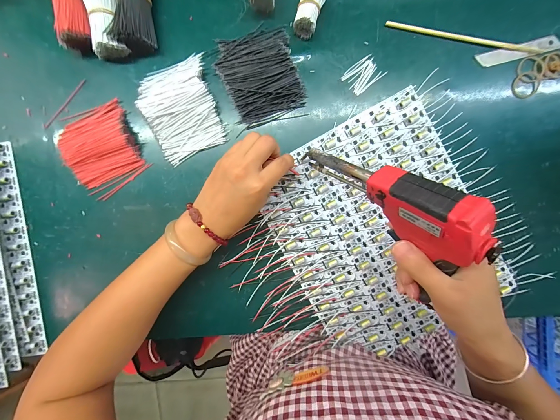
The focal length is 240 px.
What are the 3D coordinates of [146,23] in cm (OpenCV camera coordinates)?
(-16.0, -22.4, 28.5)

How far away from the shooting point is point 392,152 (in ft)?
0.989

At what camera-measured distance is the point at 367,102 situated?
30.2 centimetres

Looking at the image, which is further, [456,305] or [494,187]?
[494,187]

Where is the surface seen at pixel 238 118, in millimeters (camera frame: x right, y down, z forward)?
(-54, -119, 308)

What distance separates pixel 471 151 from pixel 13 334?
2.085 ft

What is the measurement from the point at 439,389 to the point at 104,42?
1.671 ft

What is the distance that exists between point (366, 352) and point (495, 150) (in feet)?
0.992

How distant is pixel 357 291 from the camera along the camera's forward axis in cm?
31.2

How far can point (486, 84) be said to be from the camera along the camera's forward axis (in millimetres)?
297

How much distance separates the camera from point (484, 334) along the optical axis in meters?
0.190

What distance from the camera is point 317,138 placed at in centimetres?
30.6

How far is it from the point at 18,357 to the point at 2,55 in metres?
0.398

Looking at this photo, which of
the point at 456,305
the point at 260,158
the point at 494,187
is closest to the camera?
the point at 456,305

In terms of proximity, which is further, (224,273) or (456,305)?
(224,273)

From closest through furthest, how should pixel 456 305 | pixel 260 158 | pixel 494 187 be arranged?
pixel 456 305 < pixel 260 158 < pixel 494 187

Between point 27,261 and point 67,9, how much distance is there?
32.1 cm

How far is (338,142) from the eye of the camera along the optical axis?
0.306 meters

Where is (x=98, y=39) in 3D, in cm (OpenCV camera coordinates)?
(-21.5, -20.1, 28.1)

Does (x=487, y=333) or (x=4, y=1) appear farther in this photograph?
(x=4, y=1)

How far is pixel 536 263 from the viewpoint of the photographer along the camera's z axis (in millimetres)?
302

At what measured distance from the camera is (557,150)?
0.300 meters

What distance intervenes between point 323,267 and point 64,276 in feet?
1.150
